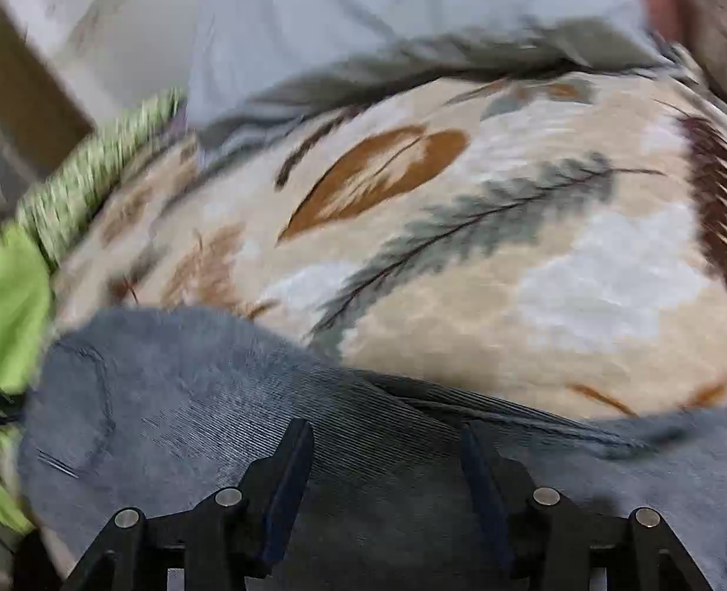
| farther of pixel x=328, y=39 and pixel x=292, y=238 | pixel x=328, y=39 |
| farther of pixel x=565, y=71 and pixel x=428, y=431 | pixel x=565, y=71 |
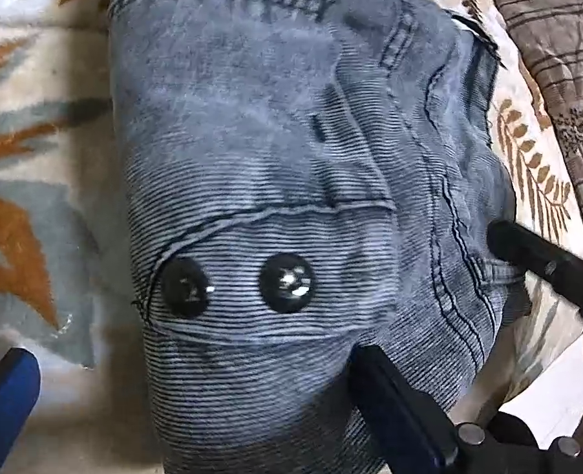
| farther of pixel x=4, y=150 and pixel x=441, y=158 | pixel x=441, y=158 |
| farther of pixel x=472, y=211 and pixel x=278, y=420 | pixel x=472, y=211 |
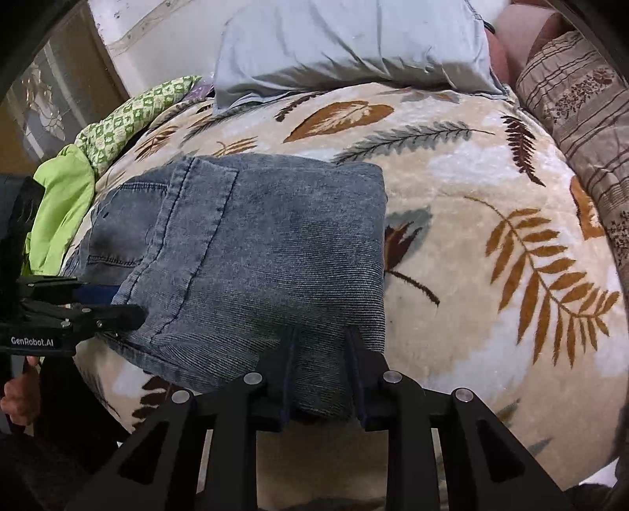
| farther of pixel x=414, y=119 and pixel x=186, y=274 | pixel x=414, y=119 |
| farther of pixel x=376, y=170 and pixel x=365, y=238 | pixel x=376, y=170 |
